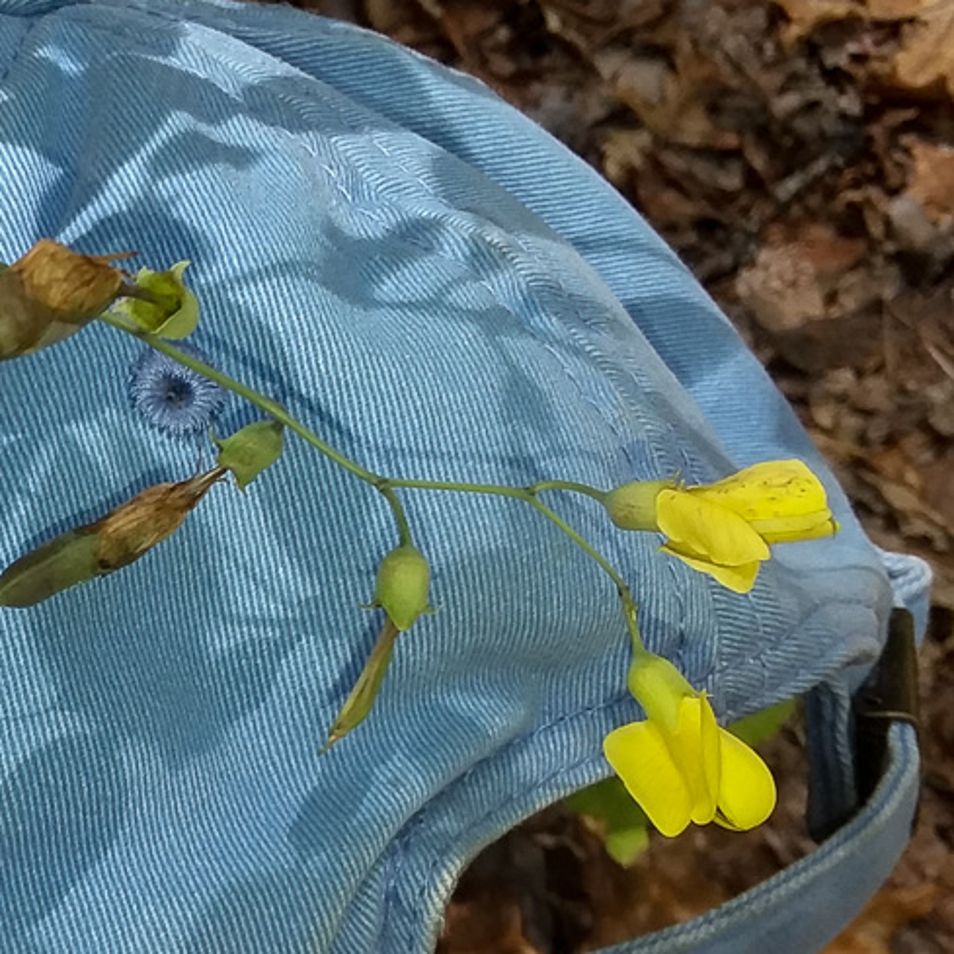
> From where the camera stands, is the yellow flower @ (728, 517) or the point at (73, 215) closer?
It's the yellow flower @ (728, 517).
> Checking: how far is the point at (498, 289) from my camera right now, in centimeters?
Estimated at 22.8 centimeters.
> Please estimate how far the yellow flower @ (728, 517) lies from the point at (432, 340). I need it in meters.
Just about 0.053 meters.
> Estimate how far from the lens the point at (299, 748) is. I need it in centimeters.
I'd estimate 21.3 centimeters.
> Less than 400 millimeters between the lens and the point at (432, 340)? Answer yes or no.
Yes
